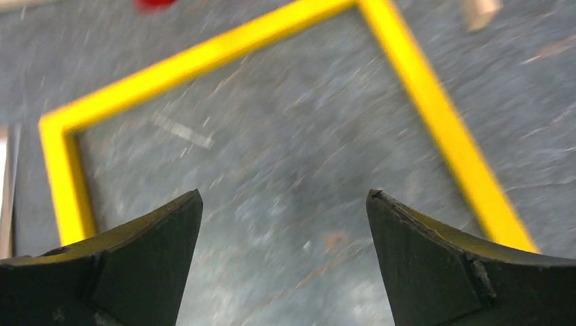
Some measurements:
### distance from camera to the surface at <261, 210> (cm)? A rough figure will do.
25 cm.

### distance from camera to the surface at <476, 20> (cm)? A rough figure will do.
25 cm.

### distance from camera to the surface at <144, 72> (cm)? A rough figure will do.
27 cm.

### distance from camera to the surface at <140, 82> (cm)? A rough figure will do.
27 cm.

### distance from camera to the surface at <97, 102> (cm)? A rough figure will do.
28 cm.

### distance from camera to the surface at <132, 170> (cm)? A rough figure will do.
27 cm.

